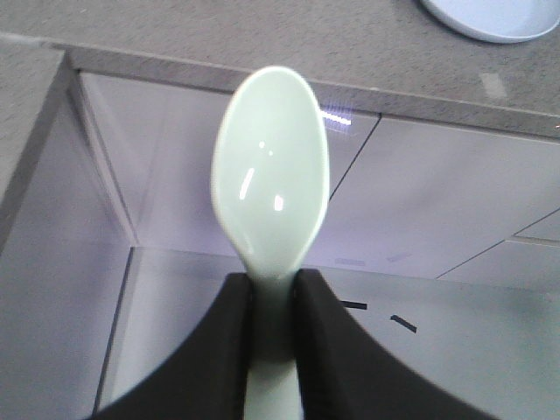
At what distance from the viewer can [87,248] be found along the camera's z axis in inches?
29.35

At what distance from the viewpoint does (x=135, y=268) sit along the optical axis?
4.015ft

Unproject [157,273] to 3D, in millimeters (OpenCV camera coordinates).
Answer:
(-327, 238, 1246)

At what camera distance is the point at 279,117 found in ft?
0.388

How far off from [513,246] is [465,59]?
1.956ft

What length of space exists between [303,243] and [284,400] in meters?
0.041

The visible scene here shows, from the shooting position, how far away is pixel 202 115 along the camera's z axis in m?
0.600

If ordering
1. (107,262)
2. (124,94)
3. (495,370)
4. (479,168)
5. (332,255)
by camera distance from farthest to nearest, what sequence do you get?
(495,370) → (332,255) → (107,262) → (479,168) → (124,94)

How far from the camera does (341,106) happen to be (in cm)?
56.3

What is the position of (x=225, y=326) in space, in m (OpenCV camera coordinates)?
(-0.009, 0.027, 0.086)

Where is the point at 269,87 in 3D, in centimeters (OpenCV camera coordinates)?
(0.0, -2.8, 11.8)

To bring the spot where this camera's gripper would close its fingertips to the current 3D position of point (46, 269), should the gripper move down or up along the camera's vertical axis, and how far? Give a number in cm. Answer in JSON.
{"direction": "down", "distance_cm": 7.4}

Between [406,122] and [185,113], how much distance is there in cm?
30.2

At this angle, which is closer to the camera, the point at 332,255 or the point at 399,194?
the point at 399,194

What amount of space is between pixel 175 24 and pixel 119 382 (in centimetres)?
93.3

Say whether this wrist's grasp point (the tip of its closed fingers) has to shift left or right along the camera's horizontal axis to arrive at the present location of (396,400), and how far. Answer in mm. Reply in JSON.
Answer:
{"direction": "right", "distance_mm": 18}

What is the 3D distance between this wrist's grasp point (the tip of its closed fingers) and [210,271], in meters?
1.174

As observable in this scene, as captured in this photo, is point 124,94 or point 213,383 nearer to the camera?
point 213,383

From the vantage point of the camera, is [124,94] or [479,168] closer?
[124,94]

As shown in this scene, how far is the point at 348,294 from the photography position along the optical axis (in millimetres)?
1277

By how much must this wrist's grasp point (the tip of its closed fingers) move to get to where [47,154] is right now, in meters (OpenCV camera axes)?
(-0.258, -0.072, 0.383)

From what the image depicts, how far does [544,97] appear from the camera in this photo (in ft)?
1.860

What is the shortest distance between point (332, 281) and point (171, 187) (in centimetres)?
66.6

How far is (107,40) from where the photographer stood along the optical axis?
1.737ft

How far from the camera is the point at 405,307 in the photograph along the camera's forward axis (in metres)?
1.279

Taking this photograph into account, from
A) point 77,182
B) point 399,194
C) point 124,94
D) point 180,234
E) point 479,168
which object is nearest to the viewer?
point 124,94

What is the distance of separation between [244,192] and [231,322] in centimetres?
3.8
